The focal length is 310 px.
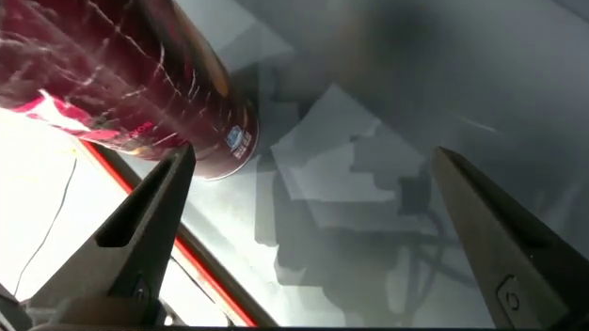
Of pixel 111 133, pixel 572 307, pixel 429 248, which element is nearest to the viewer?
pixel 572 307

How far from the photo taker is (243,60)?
24.0 centimetres

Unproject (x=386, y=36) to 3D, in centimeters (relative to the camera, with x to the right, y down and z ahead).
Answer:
(7.2, -10.1, 24.1)

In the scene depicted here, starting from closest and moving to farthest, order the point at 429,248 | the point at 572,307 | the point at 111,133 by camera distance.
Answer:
1. the point at 572,307
2. the point at 111,133
3. the point at 429,248

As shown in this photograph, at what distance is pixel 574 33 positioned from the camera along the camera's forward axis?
0.227m

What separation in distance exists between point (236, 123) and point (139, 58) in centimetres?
8.3

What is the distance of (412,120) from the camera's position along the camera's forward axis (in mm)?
224

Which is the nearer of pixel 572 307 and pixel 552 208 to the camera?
pixel 572 307

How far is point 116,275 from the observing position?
0.224 feet

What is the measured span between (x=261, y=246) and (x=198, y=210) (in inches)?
1.98

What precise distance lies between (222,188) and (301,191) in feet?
0.180

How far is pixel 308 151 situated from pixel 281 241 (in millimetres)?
64

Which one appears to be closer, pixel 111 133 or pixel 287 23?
pixel 111 133

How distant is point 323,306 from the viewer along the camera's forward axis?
19.6 centimetres

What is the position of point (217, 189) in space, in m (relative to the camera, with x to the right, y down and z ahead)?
(-0.053, 0.017, 0.216)

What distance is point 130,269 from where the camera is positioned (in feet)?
0.242

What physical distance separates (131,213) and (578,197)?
0.264 m

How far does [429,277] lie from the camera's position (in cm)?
19.8

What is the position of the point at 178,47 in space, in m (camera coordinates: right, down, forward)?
(-0.038, -0.039, 0.102)

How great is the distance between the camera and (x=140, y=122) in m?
0.106

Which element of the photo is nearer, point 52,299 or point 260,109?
point 52,299

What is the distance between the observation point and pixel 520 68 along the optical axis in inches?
9.06

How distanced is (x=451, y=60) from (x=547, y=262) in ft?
0.656
